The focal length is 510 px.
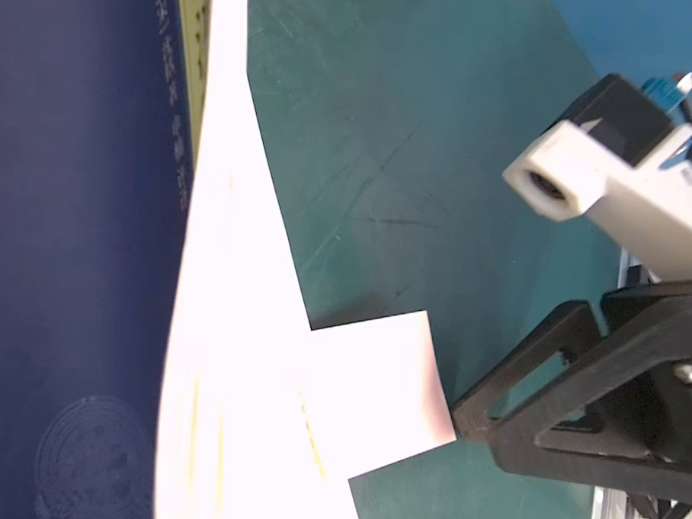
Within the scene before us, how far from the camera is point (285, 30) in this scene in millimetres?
218

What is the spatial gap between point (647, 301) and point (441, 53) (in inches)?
6.41

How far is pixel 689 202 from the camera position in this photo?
0.233 metres

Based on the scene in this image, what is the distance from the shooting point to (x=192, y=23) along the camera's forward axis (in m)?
0.088

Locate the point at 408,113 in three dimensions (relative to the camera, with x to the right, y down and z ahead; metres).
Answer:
(0.029, -0.071, 0.280)

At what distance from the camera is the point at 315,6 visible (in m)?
0.237

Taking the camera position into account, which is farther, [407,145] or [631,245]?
[407,145]

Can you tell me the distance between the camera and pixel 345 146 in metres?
0.235

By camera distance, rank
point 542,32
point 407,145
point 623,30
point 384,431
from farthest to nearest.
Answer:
point 623,30
point 542,32
point 407,145
point 384,431

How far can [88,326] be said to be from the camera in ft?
0.379

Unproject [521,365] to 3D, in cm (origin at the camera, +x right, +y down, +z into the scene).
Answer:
(6.9, 4.1, 24.8)

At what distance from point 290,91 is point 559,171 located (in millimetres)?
110

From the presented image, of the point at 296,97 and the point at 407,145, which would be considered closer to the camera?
the point at 296,97

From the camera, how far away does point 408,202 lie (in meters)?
0.265

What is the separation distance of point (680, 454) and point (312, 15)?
0.701ft

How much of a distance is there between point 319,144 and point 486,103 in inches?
6.58

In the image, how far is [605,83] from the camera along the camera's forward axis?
24.0 cm

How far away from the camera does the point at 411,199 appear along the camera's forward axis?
267mm

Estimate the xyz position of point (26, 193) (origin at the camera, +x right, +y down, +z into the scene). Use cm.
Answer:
(-7.9, -1.5, 11.2)

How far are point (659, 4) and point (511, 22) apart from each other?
16.5 cm

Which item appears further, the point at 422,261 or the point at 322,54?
the point at 422,261

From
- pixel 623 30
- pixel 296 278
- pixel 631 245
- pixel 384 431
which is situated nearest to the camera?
pixel 296 278
